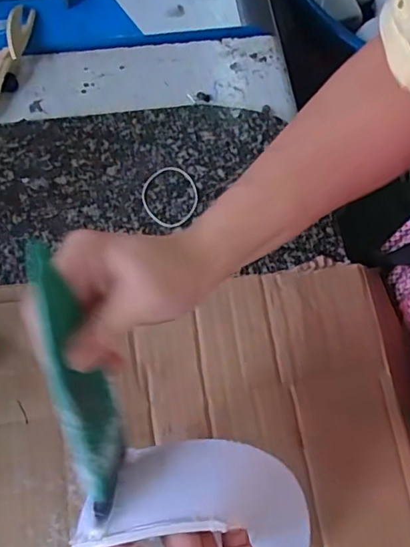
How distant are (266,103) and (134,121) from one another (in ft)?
0.455

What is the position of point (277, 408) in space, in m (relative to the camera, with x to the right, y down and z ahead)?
(0.057, 0.106, 0.408)

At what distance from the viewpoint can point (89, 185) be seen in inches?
18.04

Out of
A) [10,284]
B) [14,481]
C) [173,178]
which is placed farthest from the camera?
[173,178]

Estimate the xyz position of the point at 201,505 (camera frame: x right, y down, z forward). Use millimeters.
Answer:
(-2, 116, 258)

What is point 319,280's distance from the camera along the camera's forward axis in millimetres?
451

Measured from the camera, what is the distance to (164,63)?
0.529 m

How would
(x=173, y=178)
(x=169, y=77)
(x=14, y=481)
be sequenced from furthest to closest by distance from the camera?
(x=169, y=77), (x=173, y=178), (x=14, y=481)

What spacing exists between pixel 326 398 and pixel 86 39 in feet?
1.342

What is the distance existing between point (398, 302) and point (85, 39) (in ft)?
1.301

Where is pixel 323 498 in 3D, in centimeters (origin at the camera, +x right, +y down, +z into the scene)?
(8.9, 16.9, 39.1)

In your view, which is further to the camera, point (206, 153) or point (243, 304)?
point (206, 153)

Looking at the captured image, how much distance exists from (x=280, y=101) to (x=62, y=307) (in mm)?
376

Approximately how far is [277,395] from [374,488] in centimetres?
10.2

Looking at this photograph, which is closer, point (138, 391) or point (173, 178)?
point (138, 391)

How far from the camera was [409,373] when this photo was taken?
469 mm

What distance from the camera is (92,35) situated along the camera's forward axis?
51.5 centimetres

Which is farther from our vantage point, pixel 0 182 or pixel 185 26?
pixel 185 26

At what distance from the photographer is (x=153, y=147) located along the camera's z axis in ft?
1.563

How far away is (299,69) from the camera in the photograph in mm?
1004

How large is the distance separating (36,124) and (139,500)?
348 millimetres

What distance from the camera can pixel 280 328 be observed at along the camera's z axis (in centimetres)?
43.0

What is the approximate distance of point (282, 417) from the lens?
40.6cm
